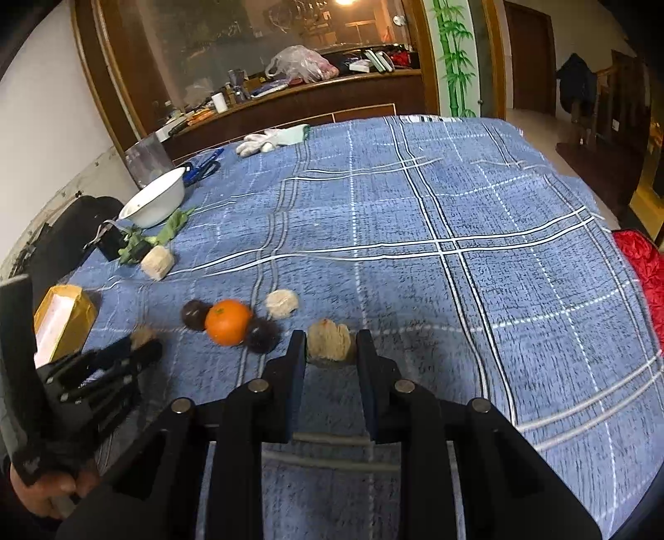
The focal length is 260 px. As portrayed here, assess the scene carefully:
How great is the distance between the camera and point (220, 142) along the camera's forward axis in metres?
0.808

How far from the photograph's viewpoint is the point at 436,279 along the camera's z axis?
0.578ft

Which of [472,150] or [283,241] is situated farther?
[472,150]

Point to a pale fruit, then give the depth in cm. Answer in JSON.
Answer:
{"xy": [281, 303], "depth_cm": 17.9}

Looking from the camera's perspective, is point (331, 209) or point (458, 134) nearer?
point (331, 209)

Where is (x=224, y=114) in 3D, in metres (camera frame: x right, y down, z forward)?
(-0.369, -0.566, 0.721)

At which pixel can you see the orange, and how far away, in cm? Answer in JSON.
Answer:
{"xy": [227, 322], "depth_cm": 16.5}

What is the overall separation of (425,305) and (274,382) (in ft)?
0.396

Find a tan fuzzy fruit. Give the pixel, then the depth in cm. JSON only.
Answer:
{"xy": [329, 343], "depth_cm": 10.8}

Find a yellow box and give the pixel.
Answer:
(62, 320)

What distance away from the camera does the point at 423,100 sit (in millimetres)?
636

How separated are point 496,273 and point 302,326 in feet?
0.495

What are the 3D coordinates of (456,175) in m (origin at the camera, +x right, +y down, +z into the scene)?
(0.148, -0.115, 0.255)

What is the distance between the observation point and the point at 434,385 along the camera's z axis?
126 mm

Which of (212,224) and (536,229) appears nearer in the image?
(536,229)

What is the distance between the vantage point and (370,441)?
114 millimetres

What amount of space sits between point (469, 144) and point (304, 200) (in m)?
0.251

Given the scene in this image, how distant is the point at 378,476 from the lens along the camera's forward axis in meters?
0.100

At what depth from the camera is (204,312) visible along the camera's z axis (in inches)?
7.46

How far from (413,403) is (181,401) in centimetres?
6.9

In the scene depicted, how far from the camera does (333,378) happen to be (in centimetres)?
14.6
